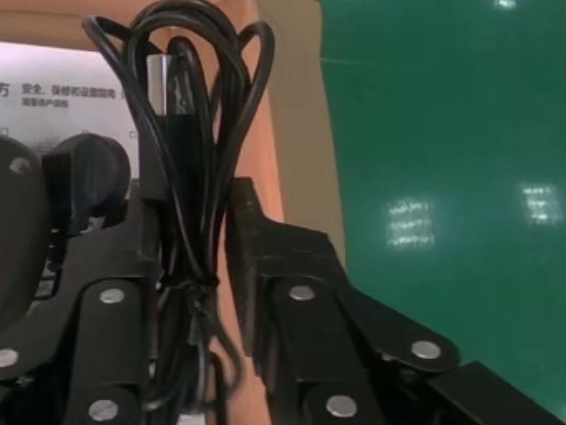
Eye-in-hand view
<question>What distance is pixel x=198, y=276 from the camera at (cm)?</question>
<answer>I'd estimate 14 cm.</answer>
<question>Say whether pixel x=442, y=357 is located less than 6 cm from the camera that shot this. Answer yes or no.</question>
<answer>no</answer>
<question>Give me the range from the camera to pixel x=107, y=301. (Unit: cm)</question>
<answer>Roughly 11 cm from the viewpoint.</answer>
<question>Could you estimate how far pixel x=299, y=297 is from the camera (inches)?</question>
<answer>Estimated at 4 in.</answer>
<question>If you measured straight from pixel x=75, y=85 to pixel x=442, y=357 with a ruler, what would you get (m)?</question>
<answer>Around 0.26 m.</answer>
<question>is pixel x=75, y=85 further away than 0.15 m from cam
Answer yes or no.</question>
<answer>yes</answer>
